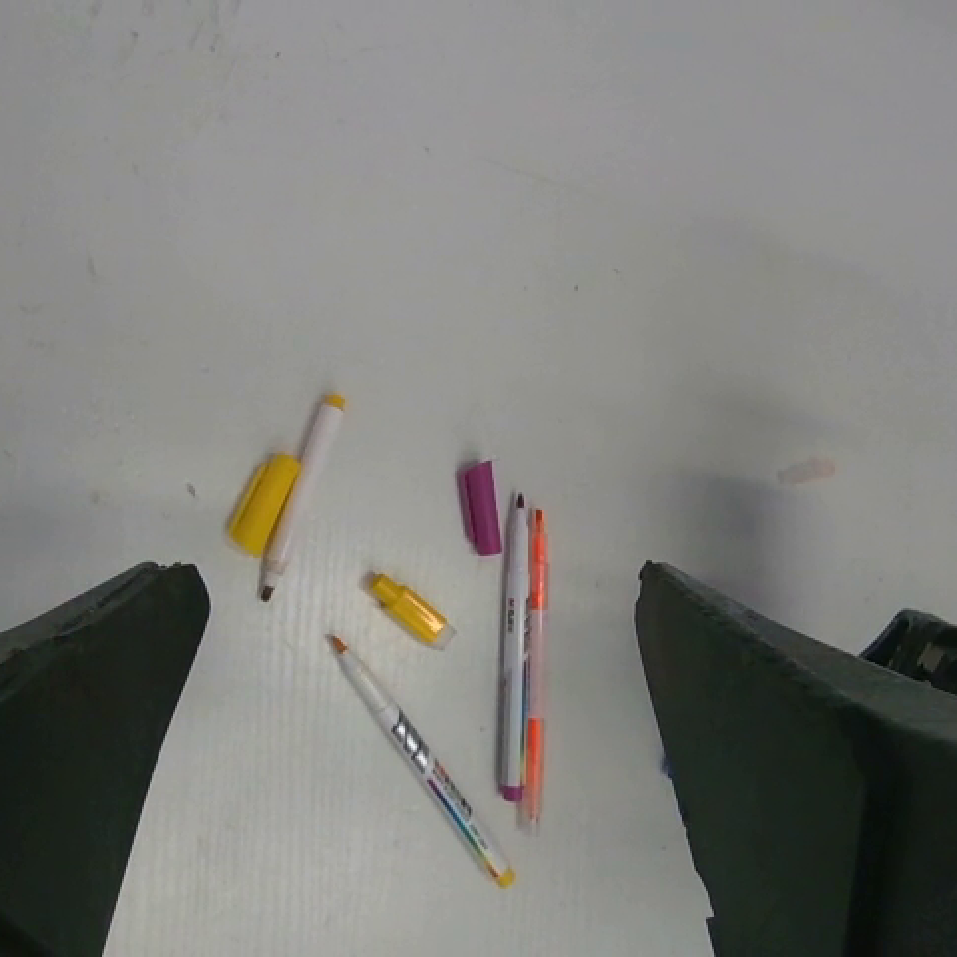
<question>Would choosing the white pen seen at x=327, y=423 be an error if the request was for whichever of the white pen seen at x=327, y=423 and the orange pen seen at x=535, y=676 is further left in the image?
(A) yes (B) no</question>
<answer>(B)</answer>
<question>If the small yellow cap seen at x=260, y=507 were moved to the other side of the orange pen seen at x=535, y=676, which way would it travel in the picture, left or right?
(A) left (B) right</question>
<answer>(B)</answer>
<question>For a loop over y counting down from height-1 in top-left-origin pixel coordinates, which is reached first, the small yellow cap seen at x=260, y=507 or the orange pen seen at x=535, y=676?
(A) the small yellow cap (B) the orange pen</question>
<answer>(B)</answer>
